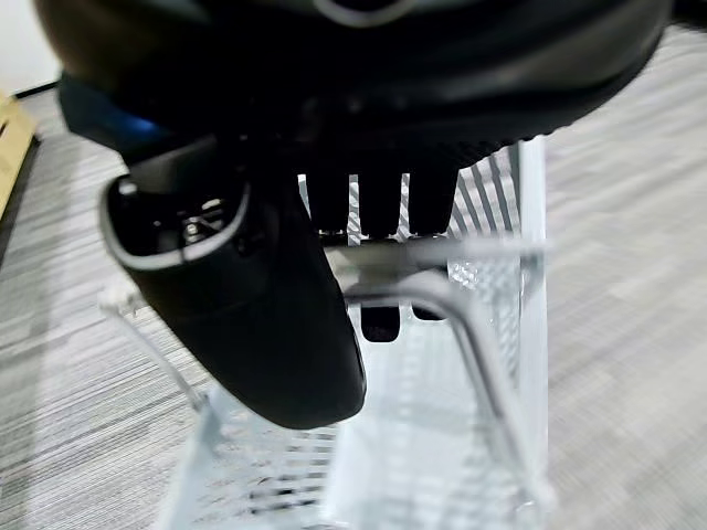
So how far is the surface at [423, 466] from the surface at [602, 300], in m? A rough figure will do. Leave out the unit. 0.61
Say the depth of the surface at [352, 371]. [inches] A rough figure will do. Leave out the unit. 3
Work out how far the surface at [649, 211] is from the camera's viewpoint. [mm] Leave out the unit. 872
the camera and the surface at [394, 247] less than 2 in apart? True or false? False.
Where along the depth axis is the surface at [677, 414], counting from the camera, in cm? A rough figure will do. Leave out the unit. 55
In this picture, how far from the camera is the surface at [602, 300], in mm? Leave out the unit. 712
